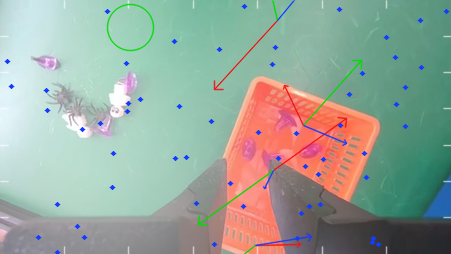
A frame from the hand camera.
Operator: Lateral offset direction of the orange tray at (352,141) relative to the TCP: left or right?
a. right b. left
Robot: a. right
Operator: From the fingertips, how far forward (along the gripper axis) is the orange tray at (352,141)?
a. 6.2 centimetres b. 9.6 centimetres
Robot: b. 9.6 centimetres
